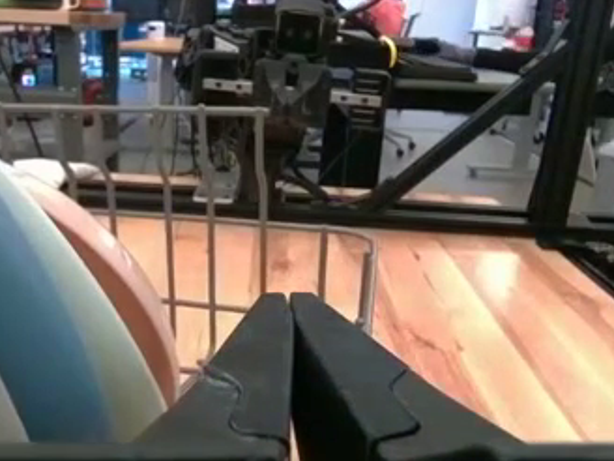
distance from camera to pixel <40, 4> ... 215.7 centimetres
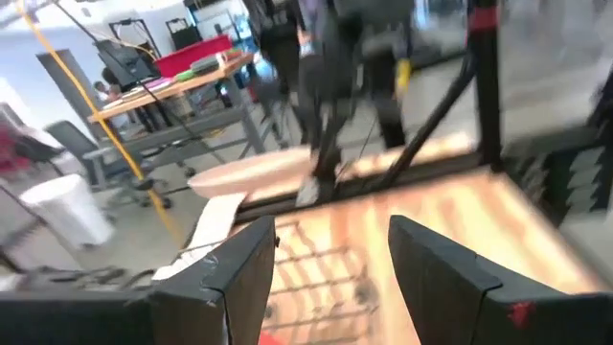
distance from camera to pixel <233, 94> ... 230.5 centimetres
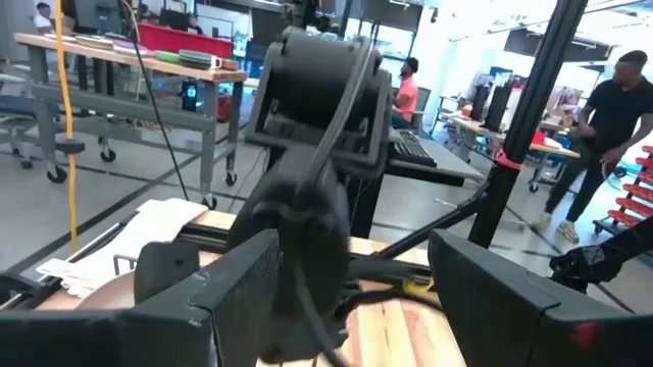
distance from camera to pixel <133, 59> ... 200.6 centimetres
